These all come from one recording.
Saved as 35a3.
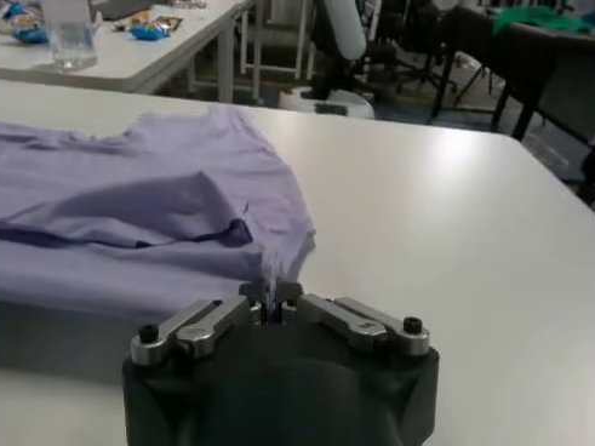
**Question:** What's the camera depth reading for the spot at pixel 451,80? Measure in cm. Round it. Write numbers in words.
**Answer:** Three hundred sixty-nine centimetres.

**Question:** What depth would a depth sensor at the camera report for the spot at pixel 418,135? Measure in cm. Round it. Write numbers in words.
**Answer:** Fifty-five centimetres.

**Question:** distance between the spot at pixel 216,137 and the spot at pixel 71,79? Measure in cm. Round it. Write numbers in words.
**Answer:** Thirty-five centimetres.

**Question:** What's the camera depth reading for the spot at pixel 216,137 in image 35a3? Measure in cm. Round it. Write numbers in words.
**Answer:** Forty-six centimetres.

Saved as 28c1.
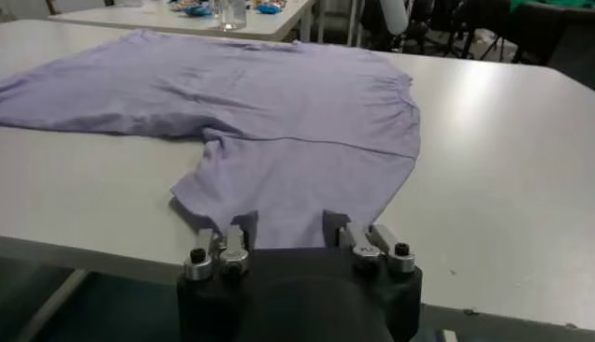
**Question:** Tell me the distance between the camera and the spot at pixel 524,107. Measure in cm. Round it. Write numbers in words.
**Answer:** Forty-seven centimetres.

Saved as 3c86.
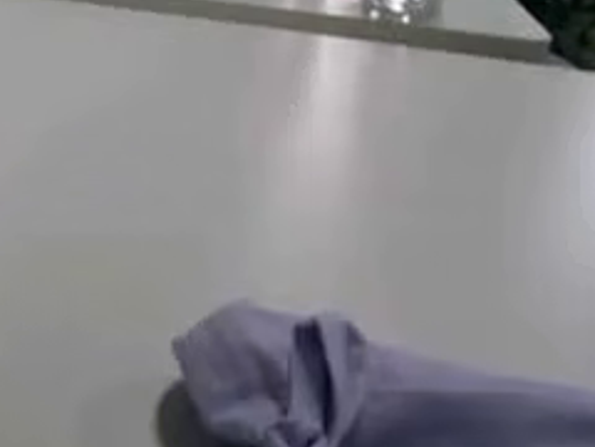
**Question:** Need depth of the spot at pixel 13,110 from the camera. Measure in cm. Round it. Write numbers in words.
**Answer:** Forty-two centimetres.

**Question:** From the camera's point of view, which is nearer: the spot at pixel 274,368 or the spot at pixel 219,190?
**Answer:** The spot at pixel 274,368.

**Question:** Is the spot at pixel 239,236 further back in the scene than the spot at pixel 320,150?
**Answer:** No.

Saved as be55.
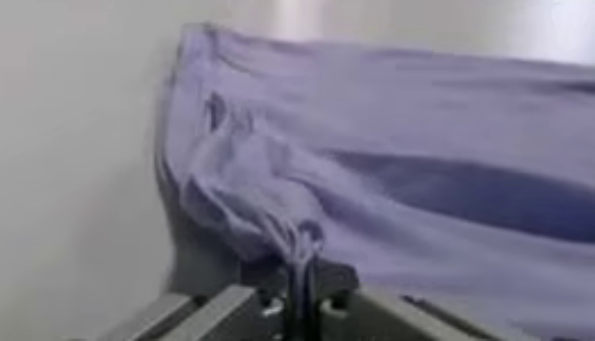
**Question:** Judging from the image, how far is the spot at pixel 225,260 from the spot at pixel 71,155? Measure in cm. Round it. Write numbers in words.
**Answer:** Nine centimetres.

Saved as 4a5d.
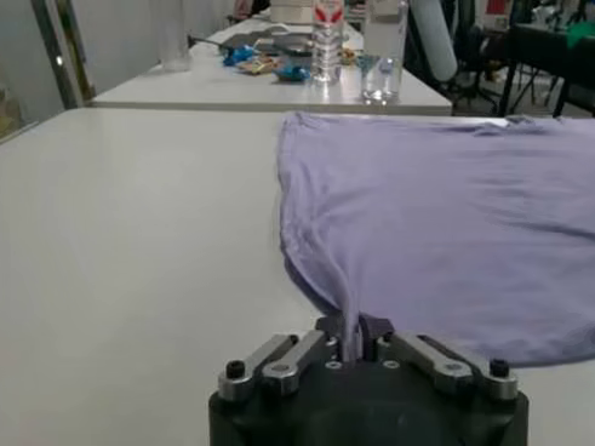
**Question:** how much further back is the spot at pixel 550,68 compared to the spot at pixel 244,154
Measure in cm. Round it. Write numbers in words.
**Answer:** One hundred eighty-seven centimetres.

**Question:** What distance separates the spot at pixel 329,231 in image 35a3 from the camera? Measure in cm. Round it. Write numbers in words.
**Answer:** Thirty-four centimetres.

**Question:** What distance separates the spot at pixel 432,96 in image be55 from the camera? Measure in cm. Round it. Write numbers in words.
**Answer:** Forty centimetres.

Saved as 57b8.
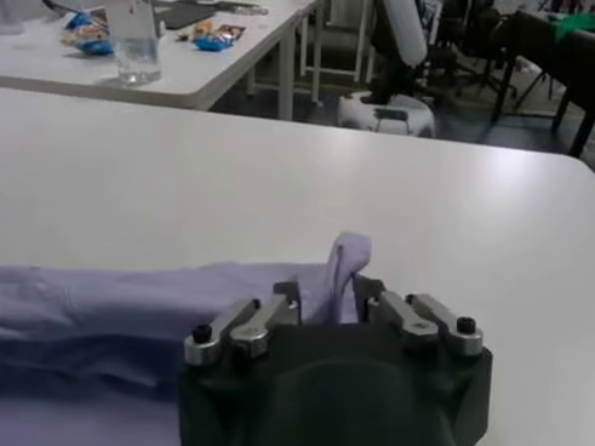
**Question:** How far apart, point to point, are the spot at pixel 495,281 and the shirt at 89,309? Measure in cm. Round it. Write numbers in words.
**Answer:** Twenty-nine centimetres.

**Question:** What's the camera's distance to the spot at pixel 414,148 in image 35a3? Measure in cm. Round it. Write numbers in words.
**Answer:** Fifty-one centimetres.

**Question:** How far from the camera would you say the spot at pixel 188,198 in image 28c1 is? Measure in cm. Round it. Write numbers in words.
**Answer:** Twenty-six centimetres.

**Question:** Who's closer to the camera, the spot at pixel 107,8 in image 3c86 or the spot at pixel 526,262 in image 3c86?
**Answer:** The spot at pixel 526,262 in image 3c86.

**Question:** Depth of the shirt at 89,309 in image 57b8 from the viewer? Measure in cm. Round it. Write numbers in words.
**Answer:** Twenty-five centimetres.

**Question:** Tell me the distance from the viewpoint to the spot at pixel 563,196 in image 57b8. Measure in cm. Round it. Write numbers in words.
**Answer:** Forty-four centimetres.

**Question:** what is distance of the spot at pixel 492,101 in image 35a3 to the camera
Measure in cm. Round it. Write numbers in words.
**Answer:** Three hundred fifty centimetres.

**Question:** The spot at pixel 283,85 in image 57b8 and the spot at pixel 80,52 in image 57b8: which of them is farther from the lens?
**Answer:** The spot at pixel 283,85 in image 57b8.

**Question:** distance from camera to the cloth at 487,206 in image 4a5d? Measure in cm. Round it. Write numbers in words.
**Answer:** Thirty-six centimetres.

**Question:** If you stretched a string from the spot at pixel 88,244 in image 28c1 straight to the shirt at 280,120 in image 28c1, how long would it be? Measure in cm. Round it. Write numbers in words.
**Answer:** Twenty-four centimetres.

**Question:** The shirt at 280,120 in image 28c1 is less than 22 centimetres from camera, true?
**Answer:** No.

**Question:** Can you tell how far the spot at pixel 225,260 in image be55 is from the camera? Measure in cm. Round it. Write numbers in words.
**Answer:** Twenty-nine centimetres.

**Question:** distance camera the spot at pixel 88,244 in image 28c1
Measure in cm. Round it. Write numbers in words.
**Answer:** Twenty-three centimetres.

